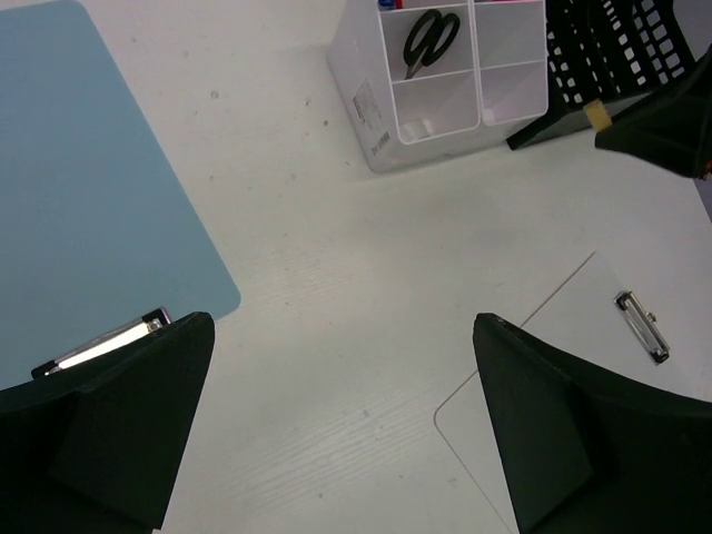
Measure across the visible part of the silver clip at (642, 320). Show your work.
True size ~ 9.8 cm
Endpoints: (623, 292), (667, 358)
Size in the image = sqrt((667 - 623)**2 + (358 - 292)**2) = 79 px
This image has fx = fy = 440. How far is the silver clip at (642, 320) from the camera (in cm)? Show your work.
Distance from the camera = focal length * true size / size in the image = 440 * 9.8 / 79 = 54.6 cm
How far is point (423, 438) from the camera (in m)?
0.411
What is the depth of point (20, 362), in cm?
31.4
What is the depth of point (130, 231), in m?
0.357
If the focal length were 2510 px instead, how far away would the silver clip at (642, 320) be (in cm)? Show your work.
Distance from the camera = focal length * true size / size in the image = 2510 * 9.8 / 79 = 311.4 cm
